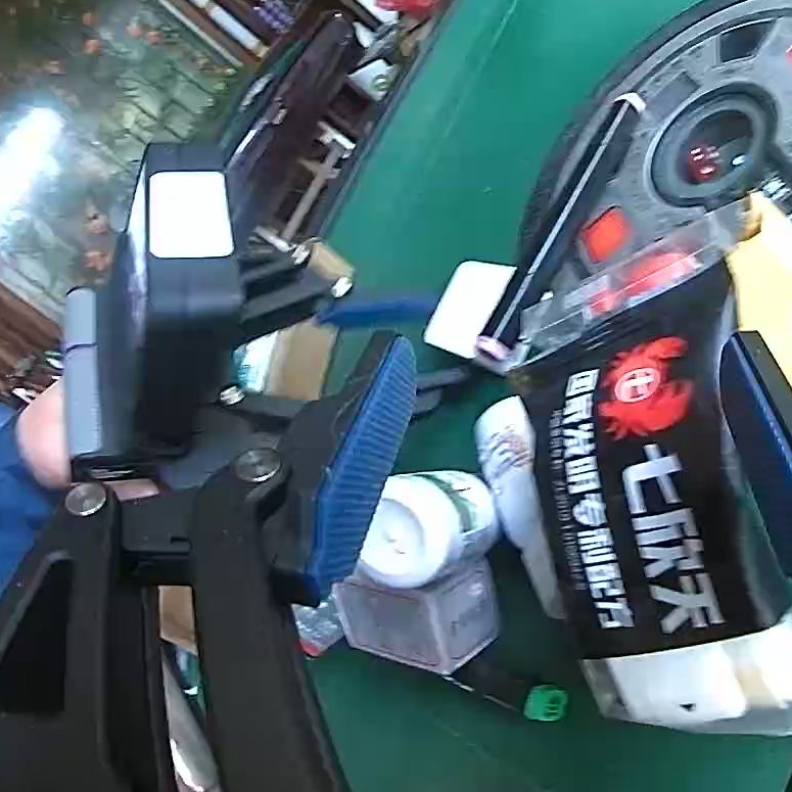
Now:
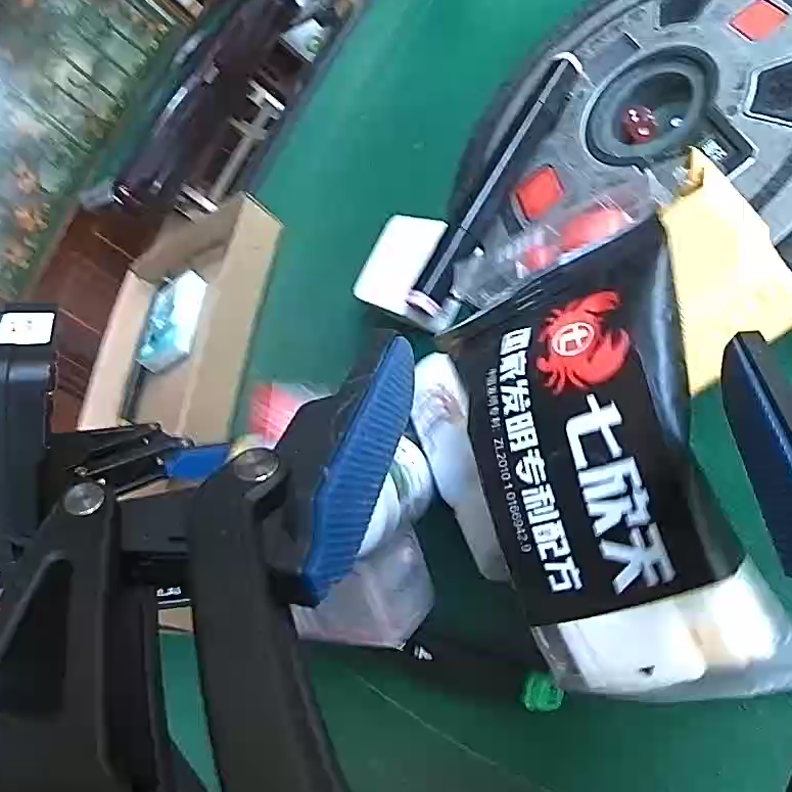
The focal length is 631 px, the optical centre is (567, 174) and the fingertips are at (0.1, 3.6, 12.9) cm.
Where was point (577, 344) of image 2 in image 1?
[641, 391]
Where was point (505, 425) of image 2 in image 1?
[566, 468]
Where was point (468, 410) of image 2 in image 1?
[534, 452]
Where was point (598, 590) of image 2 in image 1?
[647, 629]
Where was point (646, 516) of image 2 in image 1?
[698, 563]
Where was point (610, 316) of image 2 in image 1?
[675, 363]
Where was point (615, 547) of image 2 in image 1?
[666, 590]
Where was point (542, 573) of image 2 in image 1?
[593, 611]
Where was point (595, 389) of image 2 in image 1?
[655, 438]
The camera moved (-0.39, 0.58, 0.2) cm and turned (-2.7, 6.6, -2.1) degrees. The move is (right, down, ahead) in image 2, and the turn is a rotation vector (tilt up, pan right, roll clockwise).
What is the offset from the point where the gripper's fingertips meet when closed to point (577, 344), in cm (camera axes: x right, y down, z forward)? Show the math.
In image 1: (641, 391)
Lens distortion: too large to triangulate
Depth: about 14.4 cm
Right of the camera = (x - centre x) * depth / focal length = (577 - 567) * 14.4 / 631 = 0.2 cm
Down from the camera = (y - centre y) * depth / focal length = (344 - 174) * 14.4 / 631 = 3.9 cm
Offset = (right, down, depth) - fingertips = (0.2, 3.9, 14.4) - (0.1, 3.6, 12.9) = (0.1, 0.3, 1.5) cm
Between the fingers? maybe
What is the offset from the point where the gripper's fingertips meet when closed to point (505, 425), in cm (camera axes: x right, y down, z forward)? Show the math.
In image 1: (566, 468)
Lens distortion: too large to triangulate
Depth: about 14.2 cm
Right of the camera: about -1.5 cm
Down from the camera: about 6.0 cm
Offset = (right, down, depth) - fingertips = (-1.5, 6.0, 14.2) - (0.1, 3.6, 12.9) = (-1.6, 2.4, 1.3) cm
Between the fingers? no
